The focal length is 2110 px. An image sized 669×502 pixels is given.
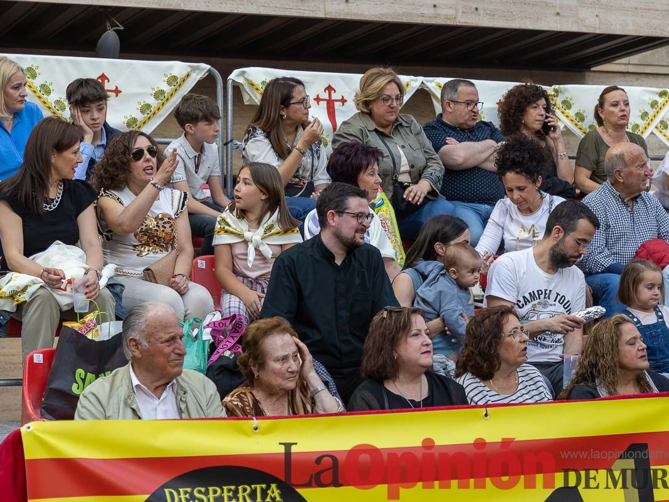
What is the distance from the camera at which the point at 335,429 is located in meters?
8.44

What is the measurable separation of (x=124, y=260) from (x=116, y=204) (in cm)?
38

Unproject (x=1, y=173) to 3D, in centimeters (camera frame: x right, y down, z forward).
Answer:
(-223, -52, 1414)

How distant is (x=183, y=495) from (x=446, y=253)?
4.89 meters

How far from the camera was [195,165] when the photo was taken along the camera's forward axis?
1580 centimetres

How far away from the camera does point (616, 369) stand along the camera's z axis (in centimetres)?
1090

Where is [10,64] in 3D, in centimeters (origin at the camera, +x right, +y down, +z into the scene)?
(-212, -122, 1382)

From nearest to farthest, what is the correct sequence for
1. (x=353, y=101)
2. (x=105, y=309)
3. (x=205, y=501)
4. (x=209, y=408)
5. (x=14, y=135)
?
(x=205, y=501), (x=209, y=408), (x=105, y=309), (x=14, y=135), (x=353, y=101)

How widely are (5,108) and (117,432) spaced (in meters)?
6.49

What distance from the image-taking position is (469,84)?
16.8 m

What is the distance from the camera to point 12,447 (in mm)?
7874

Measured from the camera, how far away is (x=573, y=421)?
8878 mm

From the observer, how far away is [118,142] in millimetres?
13249

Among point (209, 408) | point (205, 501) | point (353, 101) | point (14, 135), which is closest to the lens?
point (205, 501)

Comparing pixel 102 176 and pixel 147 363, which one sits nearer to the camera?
pixel 147 363

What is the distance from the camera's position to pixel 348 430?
8469mm

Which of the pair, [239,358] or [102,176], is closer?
[239,358]

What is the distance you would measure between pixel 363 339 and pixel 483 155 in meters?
5.40

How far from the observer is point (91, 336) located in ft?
35.9

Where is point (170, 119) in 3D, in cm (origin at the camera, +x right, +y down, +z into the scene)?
(-168, -134, 2157)

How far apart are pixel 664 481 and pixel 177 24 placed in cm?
1223

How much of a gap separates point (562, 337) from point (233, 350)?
239cm

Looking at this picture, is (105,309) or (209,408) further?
(105,309)
